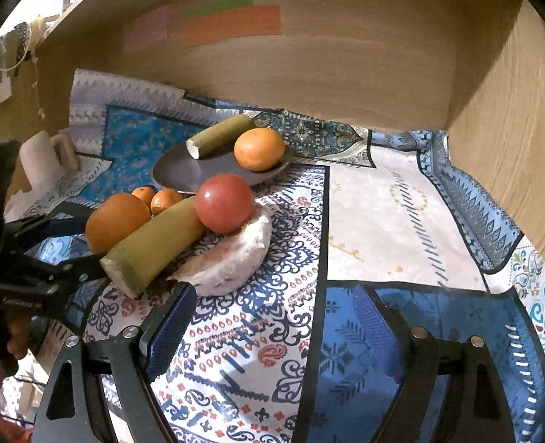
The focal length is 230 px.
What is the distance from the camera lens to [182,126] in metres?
0.37

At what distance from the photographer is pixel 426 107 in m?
0.29

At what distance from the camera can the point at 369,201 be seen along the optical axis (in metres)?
0.24

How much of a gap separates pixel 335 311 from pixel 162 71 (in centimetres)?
53.1

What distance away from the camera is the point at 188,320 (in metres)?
0.10

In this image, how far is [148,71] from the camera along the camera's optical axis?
37.2 centimetres

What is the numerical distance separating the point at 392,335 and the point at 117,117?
18.37 inches

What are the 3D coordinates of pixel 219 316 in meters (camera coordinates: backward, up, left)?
(-0.137, -0.062, 0.035)

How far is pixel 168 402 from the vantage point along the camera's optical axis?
86 mm

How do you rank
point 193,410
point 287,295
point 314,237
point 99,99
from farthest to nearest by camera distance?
1. point 99,99
2. point 314,237
3. point 287,295
4. point 193,410

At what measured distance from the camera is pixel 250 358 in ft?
0.36

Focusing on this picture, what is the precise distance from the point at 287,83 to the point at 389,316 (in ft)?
1.29

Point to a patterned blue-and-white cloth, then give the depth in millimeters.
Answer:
(390,212), 224 millimeters

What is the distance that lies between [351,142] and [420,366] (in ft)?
1.23

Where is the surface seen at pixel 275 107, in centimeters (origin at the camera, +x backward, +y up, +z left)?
(-38.4, 21.3, -0.5)

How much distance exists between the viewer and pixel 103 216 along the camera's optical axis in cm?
14.1

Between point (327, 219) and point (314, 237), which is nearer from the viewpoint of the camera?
point (314, 237)

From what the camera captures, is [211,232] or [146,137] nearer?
[211,232]
